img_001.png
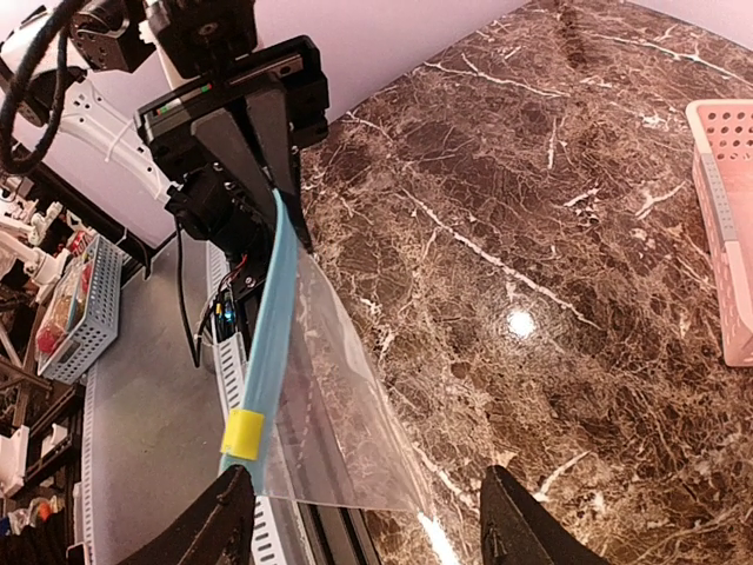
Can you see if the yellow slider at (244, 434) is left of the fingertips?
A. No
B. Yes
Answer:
B
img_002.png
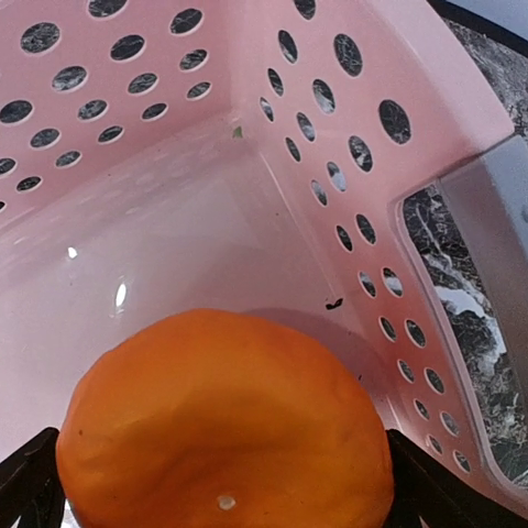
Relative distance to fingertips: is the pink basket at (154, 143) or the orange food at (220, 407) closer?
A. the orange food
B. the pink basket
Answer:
A
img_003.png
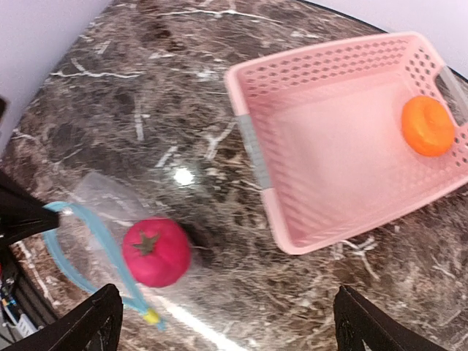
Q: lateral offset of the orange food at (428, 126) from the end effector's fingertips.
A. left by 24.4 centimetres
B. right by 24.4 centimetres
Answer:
B
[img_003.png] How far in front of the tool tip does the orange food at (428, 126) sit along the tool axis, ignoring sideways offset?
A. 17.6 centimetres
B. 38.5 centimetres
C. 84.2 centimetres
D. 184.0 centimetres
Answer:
A
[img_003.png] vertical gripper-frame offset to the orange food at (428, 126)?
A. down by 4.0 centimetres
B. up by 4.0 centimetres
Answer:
B
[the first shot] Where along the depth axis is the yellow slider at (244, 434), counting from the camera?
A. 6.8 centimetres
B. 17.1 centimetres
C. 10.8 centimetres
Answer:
C
